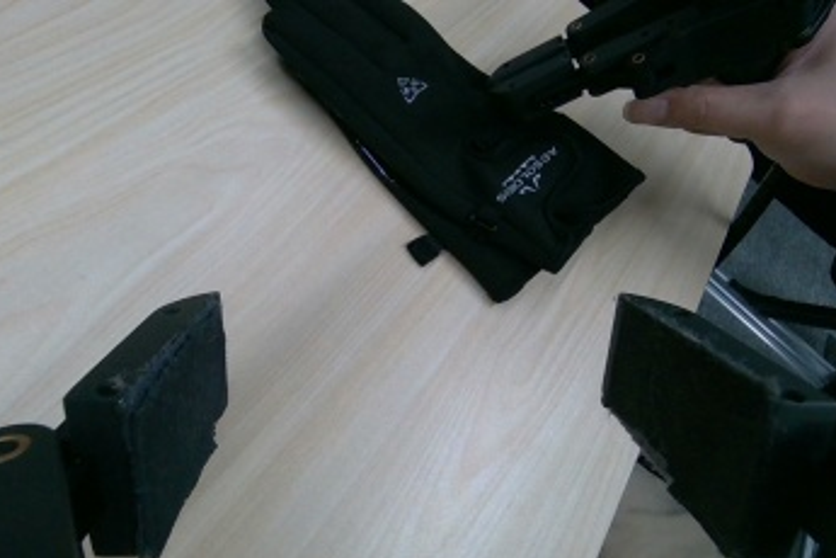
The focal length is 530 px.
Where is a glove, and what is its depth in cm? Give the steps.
Position in the image: (507, 183)
Endpoints: (265, 29), (576, 248)
Apparent span = √((576 - 265)² + (248 - 29)²) = 380 px
Real span ≈ 20.0 cm
Distance from the camera = focal length × real span / apparent span = 530 × 20.0 / 380 = 27.9 cm
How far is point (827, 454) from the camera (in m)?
0.06
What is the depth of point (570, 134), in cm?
30.9
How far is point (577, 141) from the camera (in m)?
0.31
